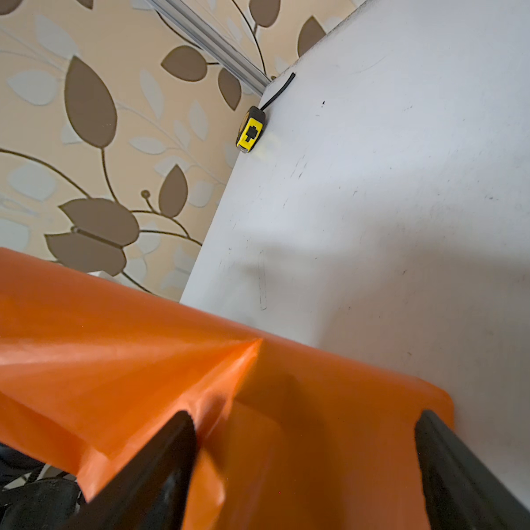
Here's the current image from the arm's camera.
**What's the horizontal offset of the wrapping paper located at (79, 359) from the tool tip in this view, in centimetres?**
From here, 7 cm to the left.

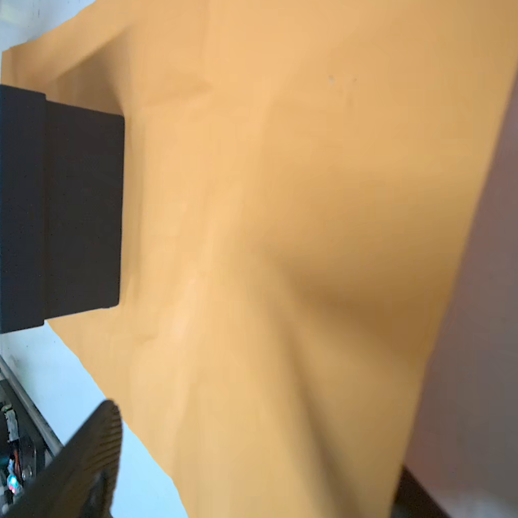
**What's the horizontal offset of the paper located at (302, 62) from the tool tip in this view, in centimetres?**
From here, 3 cm to the right.

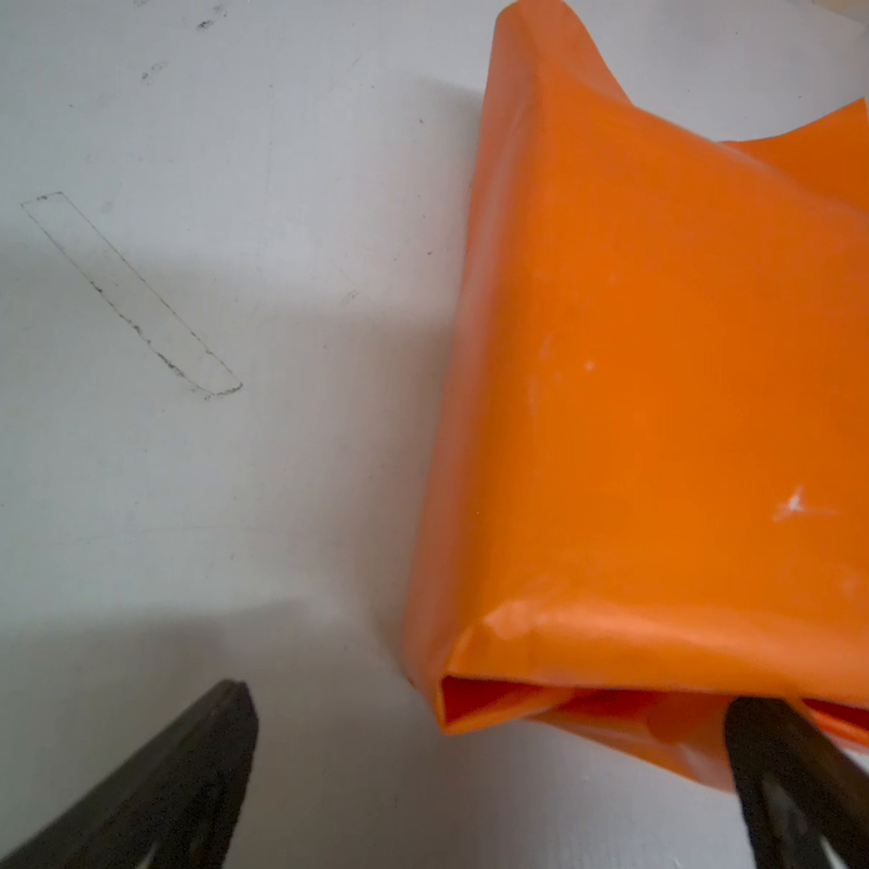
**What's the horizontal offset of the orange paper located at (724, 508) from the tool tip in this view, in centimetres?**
From here, 5 cm to the right.

